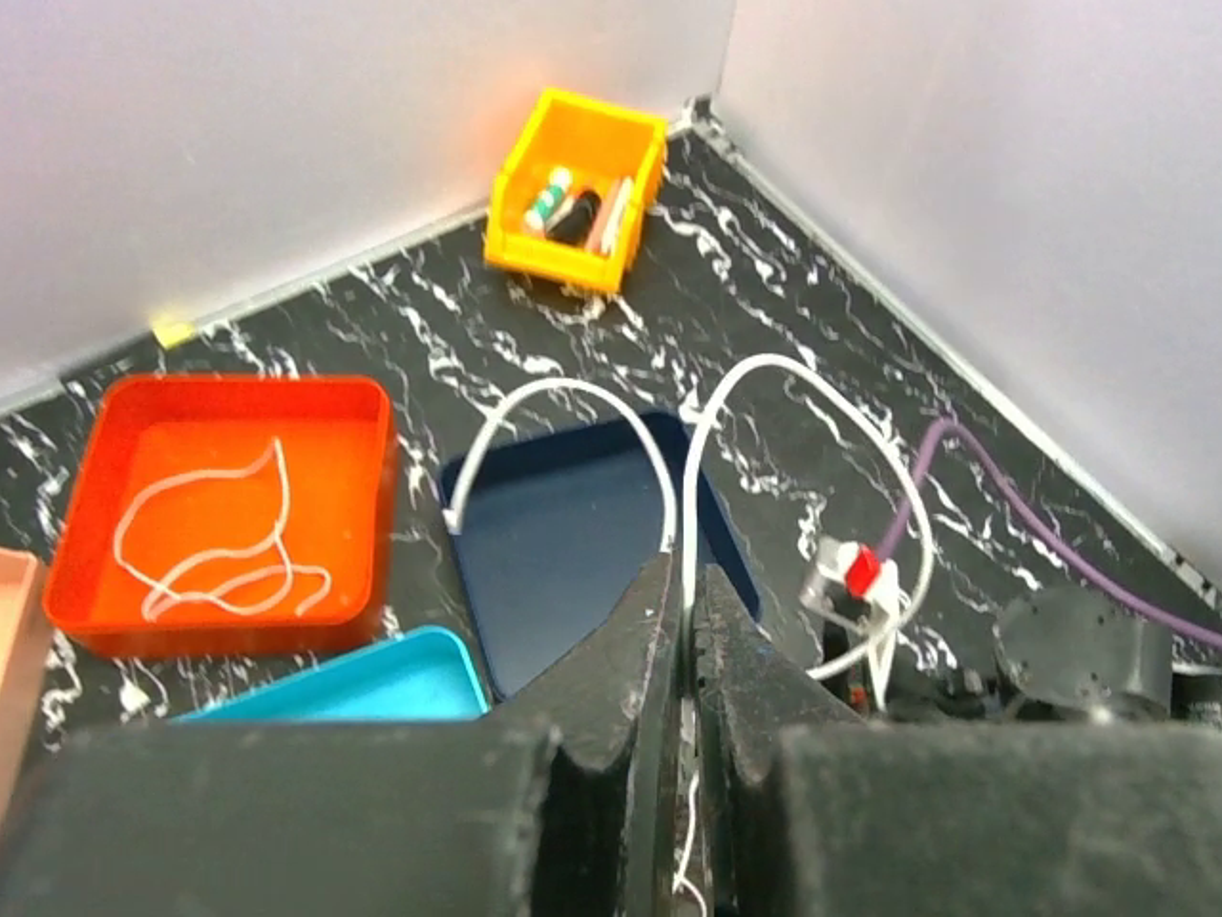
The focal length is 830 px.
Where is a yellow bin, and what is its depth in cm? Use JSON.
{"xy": [592, 138], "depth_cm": 77.9}
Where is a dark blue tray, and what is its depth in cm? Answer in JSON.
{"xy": [554, 545], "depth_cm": 61.1}
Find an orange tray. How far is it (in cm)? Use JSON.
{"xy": [182, 425], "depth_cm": 60.8}
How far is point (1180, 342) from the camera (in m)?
0.64
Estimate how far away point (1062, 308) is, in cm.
70.3
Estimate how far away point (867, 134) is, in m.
0.78
